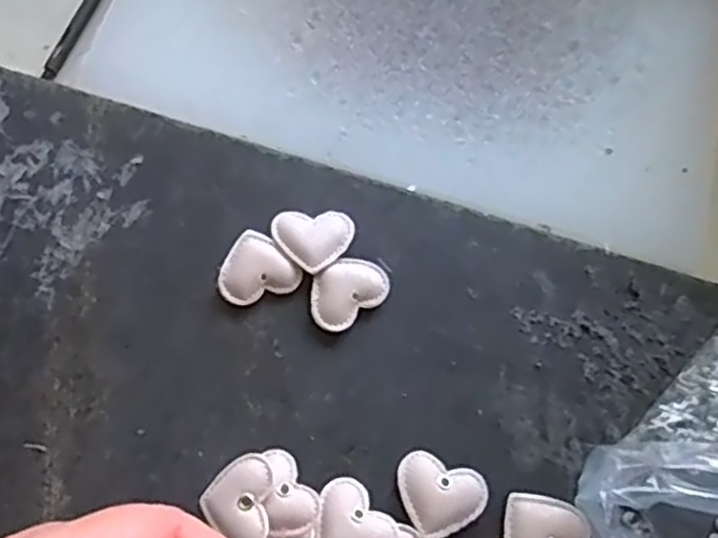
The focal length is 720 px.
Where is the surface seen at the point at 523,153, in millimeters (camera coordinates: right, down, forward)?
(76, -54, 339)

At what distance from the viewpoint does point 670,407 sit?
0.30m

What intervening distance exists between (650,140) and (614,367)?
0.365ft

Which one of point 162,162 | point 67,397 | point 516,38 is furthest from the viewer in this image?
point 516,38

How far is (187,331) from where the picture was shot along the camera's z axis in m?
0.30

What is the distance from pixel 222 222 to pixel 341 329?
69 mm

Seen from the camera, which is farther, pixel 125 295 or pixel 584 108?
pixel 584 108

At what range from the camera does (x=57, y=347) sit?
0.29 metres

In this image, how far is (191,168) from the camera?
31.8 centimetres

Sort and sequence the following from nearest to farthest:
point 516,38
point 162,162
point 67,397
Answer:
point 67,397, point 162,162, point 516,38

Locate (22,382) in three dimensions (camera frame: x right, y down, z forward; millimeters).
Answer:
(-136, 46, 287)

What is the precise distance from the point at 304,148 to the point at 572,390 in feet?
0.51

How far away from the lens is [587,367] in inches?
12.29

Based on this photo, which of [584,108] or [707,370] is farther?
[584,108]

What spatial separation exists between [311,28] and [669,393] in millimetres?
229

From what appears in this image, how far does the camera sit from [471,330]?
12.25 inches

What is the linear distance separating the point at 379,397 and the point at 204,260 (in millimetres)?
93

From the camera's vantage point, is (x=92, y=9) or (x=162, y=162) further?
(x=92, y=9)

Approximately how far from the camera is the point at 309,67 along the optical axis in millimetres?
341

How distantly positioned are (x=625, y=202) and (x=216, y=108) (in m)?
0.19

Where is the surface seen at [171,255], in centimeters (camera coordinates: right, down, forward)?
(-8.1, -0.6, 30.6)

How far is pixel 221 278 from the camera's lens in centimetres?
30.4

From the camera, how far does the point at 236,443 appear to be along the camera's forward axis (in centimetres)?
29.0
